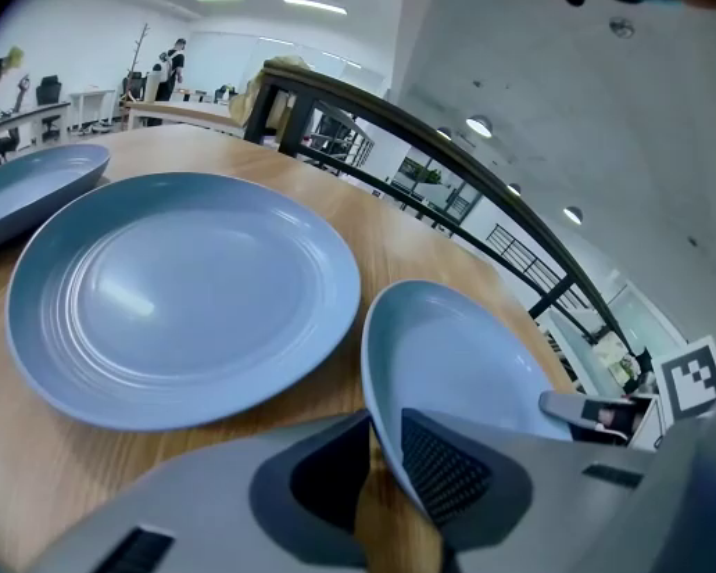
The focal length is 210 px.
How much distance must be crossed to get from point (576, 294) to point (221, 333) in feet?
20.006

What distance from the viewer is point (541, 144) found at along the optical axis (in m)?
3.123

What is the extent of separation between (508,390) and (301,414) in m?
0.200

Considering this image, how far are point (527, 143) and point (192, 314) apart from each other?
241.86 inches

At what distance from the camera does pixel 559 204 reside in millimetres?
3881

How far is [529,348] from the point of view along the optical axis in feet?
0.982

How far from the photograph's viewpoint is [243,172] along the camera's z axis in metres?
0.326

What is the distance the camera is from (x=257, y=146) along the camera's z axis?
0.514 meters

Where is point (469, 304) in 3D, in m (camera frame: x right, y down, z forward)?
(0.125, 0.019, 0.214)

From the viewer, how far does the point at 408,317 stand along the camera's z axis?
0.578ft

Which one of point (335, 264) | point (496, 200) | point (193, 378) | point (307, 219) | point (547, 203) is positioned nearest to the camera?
point (193, 378)

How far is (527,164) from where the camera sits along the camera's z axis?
4.015 m

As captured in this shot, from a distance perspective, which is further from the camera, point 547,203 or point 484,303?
point 547,203

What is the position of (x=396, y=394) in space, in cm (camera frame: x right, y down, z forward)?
(2.6, 7.5, 13.1)

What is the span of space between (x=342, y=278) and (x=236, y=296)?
0.079 metres

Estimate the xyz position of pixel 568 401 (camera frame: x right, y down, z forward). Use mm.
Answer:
(201, 108, 124)

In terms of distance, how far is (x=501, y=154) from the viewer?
179.18 inches

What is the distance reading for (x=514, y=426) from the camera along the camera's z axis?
0.445ft

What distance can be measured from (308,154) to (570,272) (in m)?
1.258

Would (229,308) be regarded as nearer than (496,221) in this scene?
Yes

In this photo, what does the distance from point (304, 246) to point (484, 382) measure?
0.220m

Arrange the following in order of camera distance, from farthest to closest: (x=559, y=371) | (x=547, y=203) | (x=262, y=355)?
(x=547, y=203)
(x=559, y=371)
(x=262, y=355)

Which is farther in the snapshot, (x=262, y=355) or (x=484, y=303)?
(x=484, y=303)
